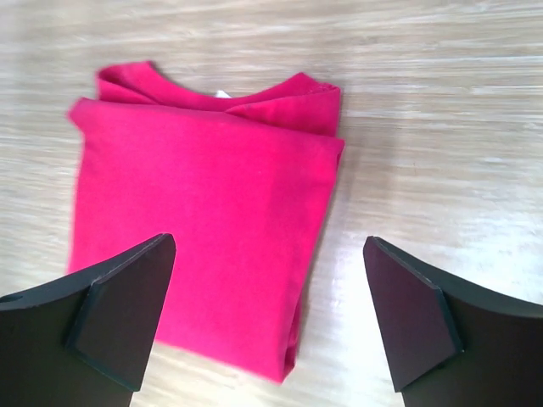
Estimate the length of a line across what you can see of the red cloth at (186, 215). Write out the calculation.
Actual span ~ 21.3 cm
Opposite edges: (158, 339), (213, 97)
Apparent span = sqrt((213 - 158)**2 + (339 - 97)**2) = 248 px
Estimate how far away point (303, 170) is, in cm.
23.8
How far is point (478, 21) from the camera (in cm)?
20.8
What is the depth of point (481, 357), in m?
0.066
